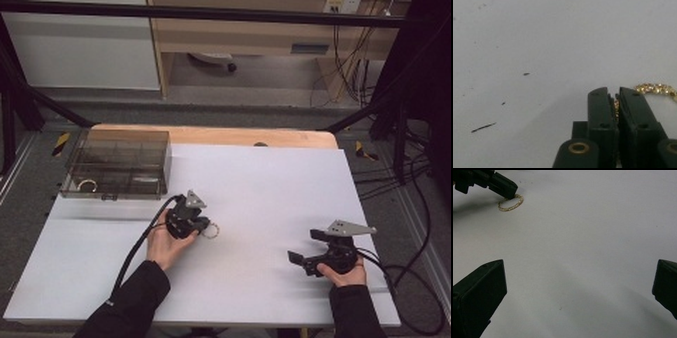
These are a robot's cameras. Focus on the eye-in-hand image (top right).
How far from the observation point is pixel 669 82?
0.384 ft

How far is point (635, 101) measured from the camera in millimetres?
86

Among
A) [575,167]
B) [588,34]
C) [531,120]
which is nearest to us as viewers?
[575,167]

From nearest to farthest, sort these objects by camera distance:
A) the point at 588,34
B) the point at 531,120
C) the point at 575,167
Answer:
1. the point at 575,167
2. the point at 531,120
3. the point at 588,34

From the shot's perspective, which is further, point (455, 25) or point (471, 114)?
point (455, 25)

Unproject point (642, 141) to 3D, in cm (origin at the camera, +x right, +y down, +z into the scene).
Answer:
(2.3, 1.7, 7.3)

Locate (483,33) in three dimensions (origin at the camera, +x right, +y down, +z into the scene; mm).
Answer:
(-43, -27, 138)

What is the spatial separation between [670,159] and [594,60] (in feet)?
0.235

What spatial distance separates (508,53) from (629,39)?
0.209ft

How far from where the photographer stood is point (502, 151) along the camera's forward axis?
0.107 metres

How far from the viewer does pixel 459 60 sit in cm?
13.1

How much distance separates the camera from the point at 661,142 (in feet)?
0.231

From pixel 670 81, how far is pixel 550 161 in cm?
6.8

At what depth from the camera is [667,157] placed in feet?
0.210

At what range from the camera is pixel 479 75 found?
0.126 meters

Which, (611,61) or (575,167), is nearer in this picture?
(575,167)

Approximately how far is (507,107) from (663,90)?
2.92 inches

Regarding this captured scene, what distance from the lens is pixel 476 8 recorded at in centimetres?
14.7

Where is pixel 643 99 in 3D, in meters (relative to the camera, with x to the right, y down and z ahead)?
(0.028, 0.006, 0.086)

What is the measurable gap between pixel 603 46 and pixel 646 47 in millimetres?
23

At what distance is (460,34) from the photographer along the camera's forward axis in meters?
0.138
